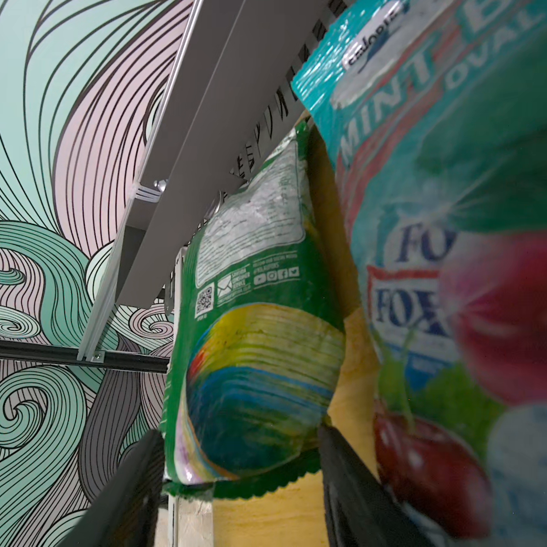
Question: If your gaze crosses the photo side to side and lands on the green packet near column 252, row 360 later than the teal-red packet near column 498, row 284, which edge is it heading toward, left or right?
Options: left | right
Answer: left

Question: Which way must the camera pan, right or left, for the teal-red packet near column 498, row 284 to leave the frame without ever passing the middle?
Options: right | left
Answer: left

